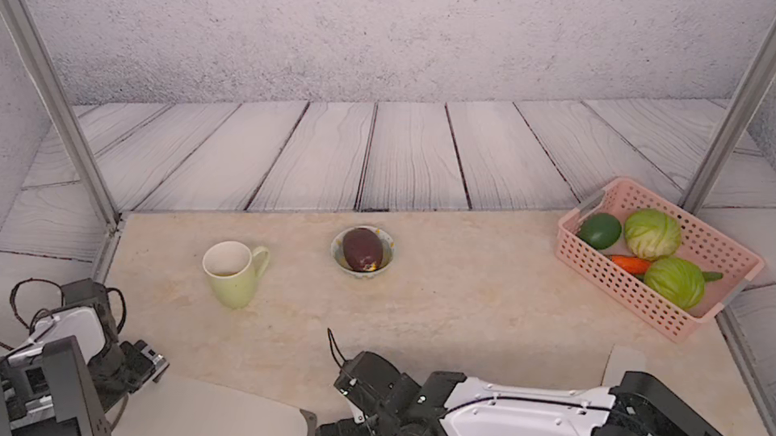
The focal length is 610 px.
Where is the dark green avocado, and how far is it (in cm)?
(600, 231), 115.1 cm
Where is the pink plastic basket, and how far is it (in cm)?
(703, 242), 111.3 cm
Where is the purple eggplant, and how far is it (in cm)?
(362, 248), 110.0 cm
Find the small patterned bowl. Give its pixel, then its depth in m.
(363, 252), 1.089 m
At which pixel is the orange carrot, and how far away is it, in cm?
(633, 266), 110.8 cm
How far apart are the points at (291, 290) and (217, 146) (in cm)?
30.7
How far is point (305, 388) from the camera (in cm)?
98.6
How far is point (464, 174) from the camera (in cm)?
120.3
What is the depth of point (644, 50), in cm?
100.4
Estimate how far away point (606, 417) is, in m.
0.510
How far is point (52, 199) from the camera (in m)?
1.062
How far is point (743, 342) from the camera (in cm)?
108.8
